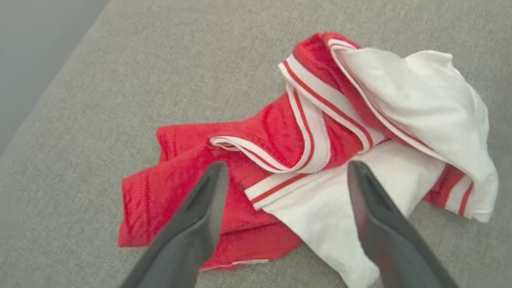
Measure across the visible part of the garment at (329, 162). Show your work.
Actual size ≈ 24.7 cm
Edge pixels: (157, 131), (496, 193)
Size in pixels = √((496 − 157)² + (193 − 131)²) = 345 px
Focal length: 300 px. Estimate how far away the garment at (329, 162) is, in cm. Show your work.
Distance from the camera = focal length × actual size / size in pixels = 300 × 24.7 / 345 = 21.5 cm
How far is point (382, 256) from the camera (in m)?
0.077
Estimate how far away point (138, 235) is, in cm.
18.5
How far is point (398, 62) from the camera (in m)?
0.187
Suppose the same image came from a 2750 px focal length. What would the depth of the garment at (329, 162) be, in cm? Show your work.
Distance from the camera = focal length × actual size / size in pixels = 2750 × 24.7 / 345 = 196.9 cm
